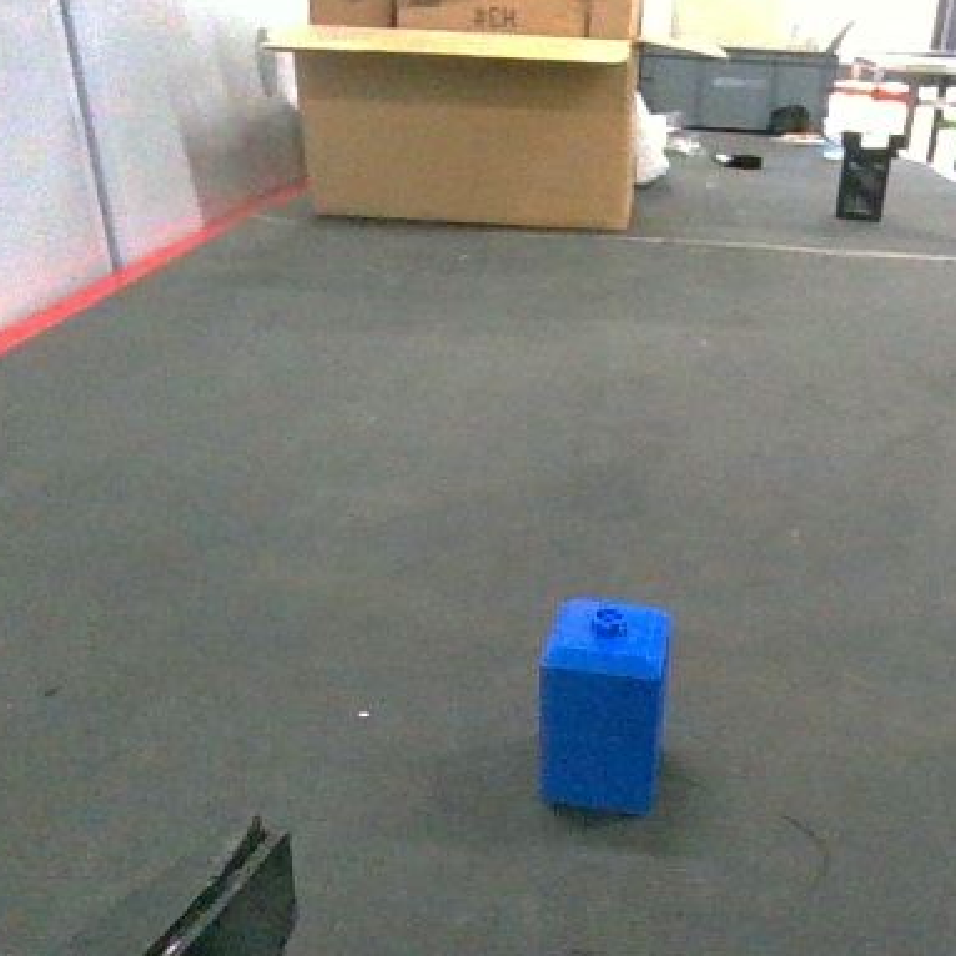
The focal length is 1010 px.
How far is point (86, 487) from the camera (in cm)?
64.5
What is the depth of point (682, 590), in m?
0.56
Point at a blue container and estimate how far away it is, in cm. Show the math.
Pixel: (602, 665)
Edges: (590, 807), (611, 605)
Size in the image = √((611 - 590)² + (807 - 605)²) = 203 px
Real size ≈ 8.1 cm
Depth = focal length × real size / size in the image = 1010 × 8.1 / 203 = 40.3 cm
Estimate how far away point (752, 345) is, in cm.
98.3
